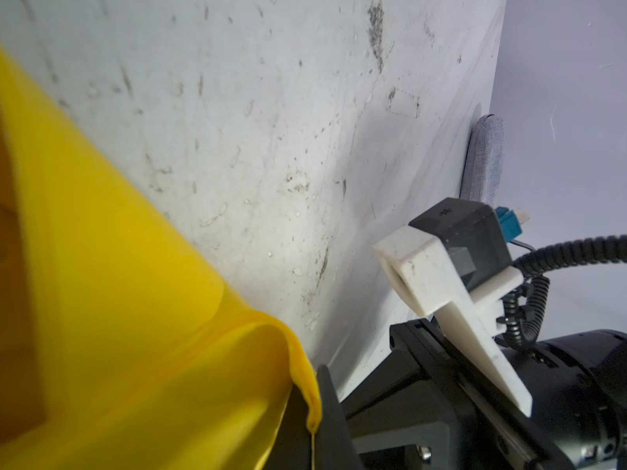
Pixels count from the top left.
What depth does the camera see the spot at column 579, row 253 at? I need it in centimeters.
Relative to the camera, the spot at column 579, row 253 sits at a depth of 11.5 cm.
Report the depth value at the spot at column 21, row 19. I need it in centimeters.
From where the picture was taken, the spot at column 21, row 19 is about 4.5 cm away.
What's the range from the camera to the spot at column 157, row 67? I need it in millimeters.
Along the camera's viewing axis, the spot at column 157, row 67 is 61 mm out.
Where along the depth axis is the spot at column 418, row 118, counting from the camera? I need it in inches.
The spot at column 418, row 118 appears at a camera distance of 7.4 in.
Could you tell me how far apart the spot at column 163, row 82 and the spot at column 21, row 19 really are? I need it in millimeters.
The Euclidean distance from the spot at column 163, row 82 to the spot at column 21, row 19 measures 23 mm.
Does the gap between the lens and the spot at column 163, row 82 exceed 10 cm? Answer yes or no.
no
